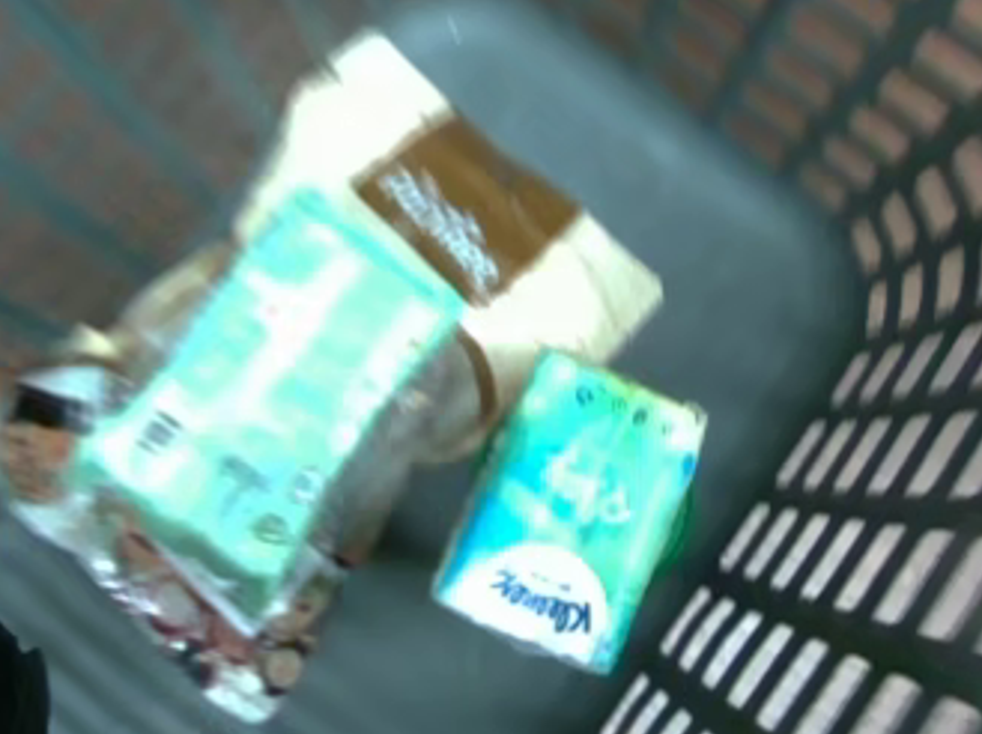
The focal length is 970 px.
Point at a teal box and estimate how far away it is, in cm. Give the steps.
Pixel: (583, 484)
Endpoints: (516, 640), (629, 384)
Size in the image = √((629 - 516)² + (640 - 384)²) = 280 px
Actual size ≈ 7.4 cm
Depth = focal length × actual size / size in the image = 970 × 7.4 / 280 = 25.6 cm
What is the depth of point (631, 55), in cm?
37.8
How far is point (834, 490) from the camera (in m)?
0.302
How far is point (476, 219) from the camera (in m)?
0.365
